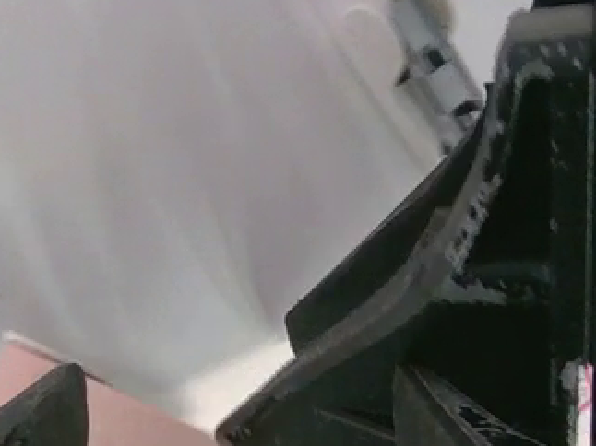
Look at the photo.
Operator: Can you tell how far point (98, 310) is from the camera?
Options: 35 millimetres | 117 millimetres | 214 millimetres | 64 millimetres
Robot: 214 millimetres
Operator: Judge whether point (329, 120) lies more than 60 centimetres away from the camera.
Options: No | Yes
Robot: No
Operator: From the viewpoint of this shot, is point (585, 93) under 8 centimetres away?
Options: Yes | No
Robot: No
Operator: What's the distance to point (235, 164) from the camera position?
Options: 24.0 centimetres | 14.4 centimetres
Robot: 24.0 centimetres
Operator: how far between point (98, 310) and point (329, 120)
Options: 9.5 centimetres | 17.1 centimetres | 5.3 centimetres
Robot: 9.5 centimetres
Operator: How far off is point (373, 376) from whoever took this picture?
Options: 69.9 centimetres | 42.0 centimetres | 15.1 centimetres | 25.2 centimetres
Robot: 15.1 centimetres
